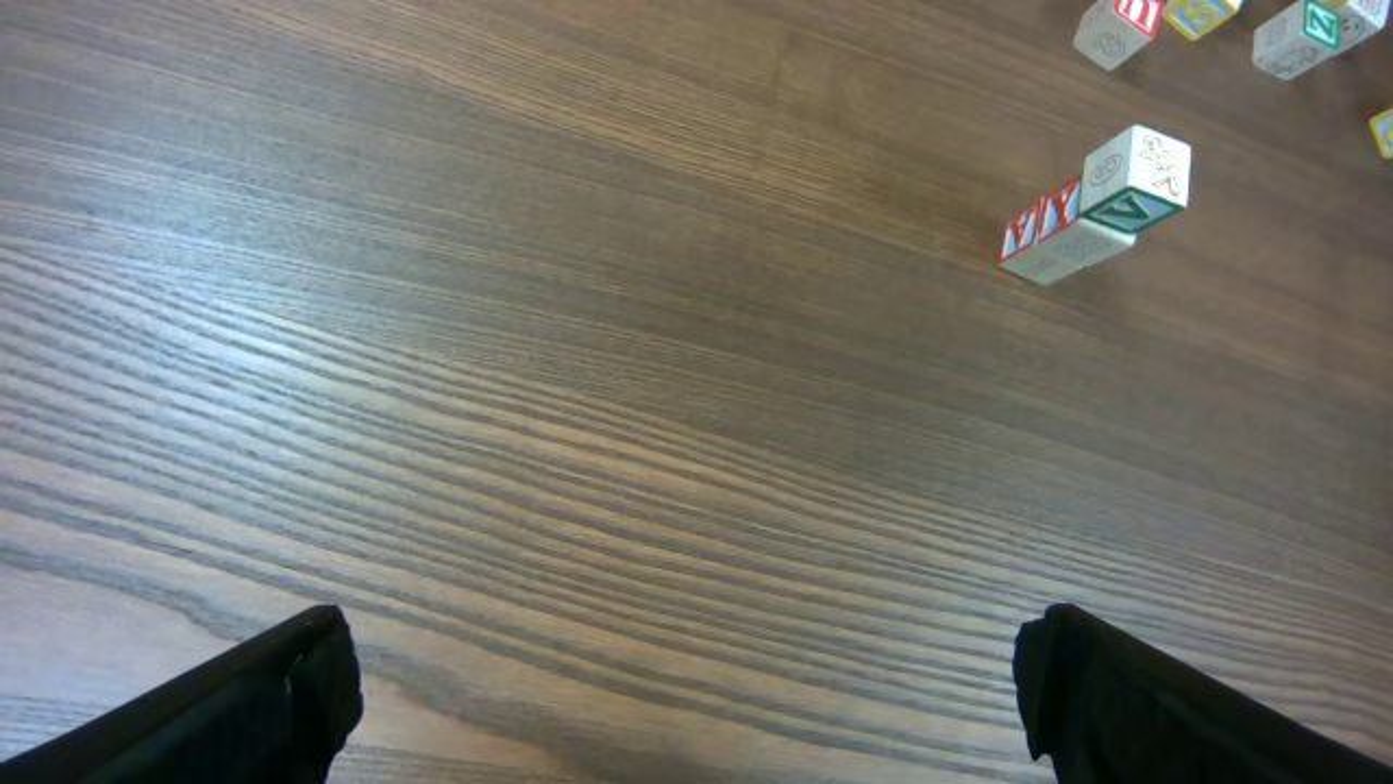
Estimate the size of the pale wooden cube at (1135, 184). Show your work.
Real span ≈ 4.4 cm
Edges: (1132, 232), (1140, 128)
Apparent span = √((1140 - 1132)² + (232 - 128)²) = 104 px
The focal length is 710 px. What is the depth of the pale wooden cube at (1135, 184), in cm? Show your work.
Depth = focal length · real span / apparent span = 710 · 4.4 / 104 = 30.0 cm
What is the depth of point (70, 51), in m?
0.284
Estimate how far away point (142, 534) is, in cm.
25.7
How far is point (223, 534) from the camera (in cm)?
26.3
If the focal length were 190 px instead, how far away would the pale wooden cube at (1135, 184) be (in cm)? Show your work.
Depth = focal length · real span / apparent span = 190 · 4.4 / 104 = 8.0 cm
